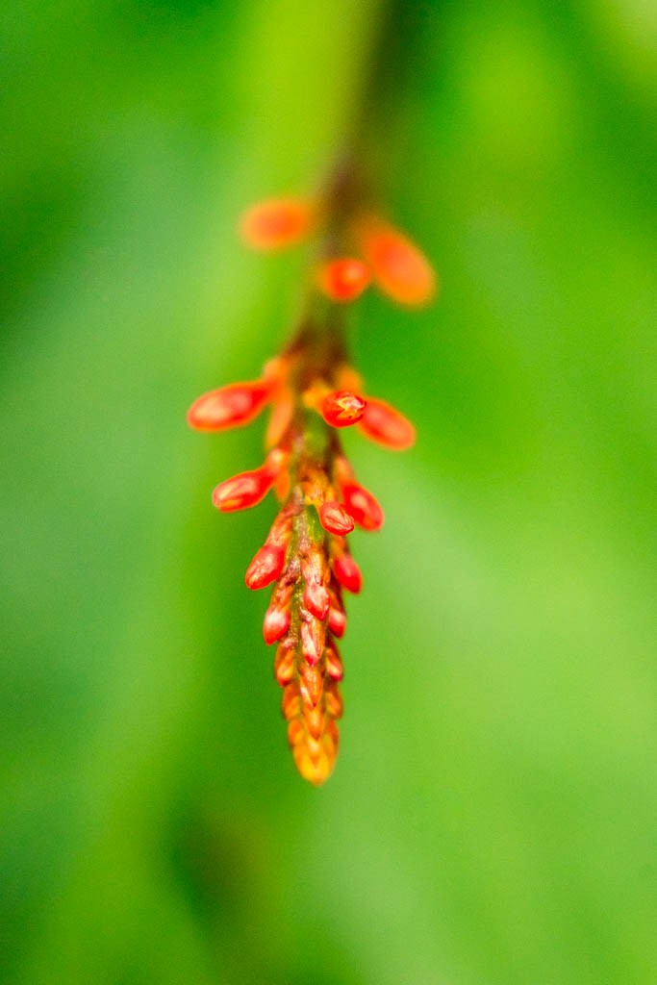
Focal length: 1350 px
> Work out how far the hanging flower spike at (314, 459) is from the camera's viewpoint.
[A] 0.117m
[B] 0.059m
A
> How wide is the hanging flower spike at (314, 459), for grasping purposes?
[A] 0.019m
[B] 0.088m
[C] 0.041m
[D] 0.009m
A
